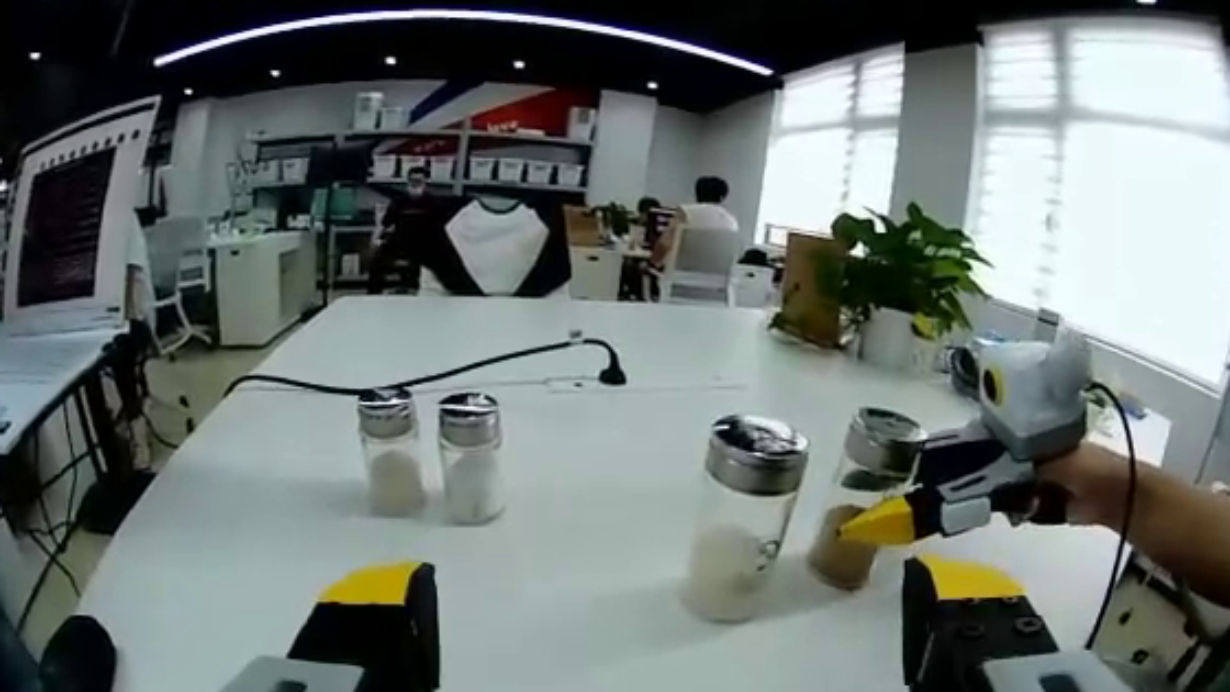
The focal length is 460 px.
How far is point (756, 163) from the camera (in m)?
4.328
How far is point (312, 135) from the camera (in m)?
3.489
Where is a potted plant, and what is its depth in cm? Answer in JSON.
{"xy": [901, 282], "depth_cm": 87.1}
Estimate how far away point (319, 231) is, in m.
3.078
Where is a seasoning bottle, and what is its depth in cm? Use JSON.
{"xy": [758, 455], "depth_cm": 21.6}
